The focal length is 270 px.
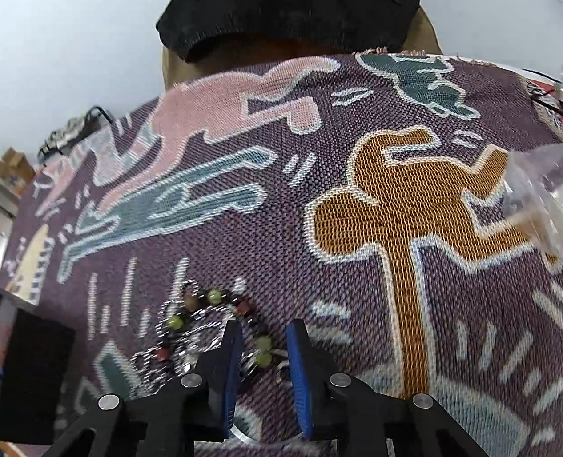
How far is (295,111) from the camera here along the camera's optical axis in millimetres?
236

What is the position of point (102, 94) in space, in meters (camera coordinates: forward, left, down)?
(1.329, 1.112, -0.909)

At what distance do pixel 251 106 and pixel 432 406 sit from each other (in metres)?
0.274

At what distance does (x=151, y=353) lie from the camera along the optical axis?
0.144 meters

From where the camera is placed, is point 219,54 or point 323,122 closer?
point 323,122

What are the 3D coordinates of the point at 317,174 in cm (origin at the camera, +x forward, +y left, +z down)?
(18.5, -2.5, -3.7)

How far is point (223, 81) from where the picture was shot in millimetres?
261

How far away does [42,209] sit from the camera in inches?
12.10

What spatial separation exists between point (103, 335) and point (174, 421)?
0.495 feet

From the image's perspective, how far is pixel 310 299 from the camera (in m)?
0.141

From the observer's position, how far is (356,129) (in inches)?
8.04

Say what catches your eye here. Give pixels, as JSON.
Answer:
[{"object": "beaded bracelet", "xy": [210, 331]}]

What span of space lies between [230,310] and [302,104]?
0.193m

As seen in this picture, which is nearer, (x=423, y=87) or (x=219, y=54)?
(x=423, y=87)

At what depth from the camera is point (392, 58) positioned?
0.233 metres

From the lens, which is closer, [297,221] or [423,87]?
[297,221]

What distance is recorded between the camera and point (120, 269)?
18.9cm

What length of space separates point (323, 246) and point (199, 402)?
0.361 ft
